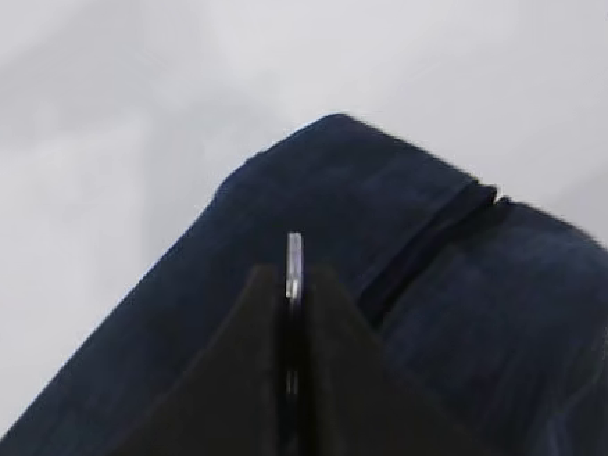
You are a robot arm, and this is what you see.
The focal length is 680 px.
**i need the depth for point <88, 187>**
~46.4 cm

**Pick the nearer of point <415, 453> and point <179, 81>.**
point <415, 453>

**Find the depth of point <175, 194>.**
~44.5 cm

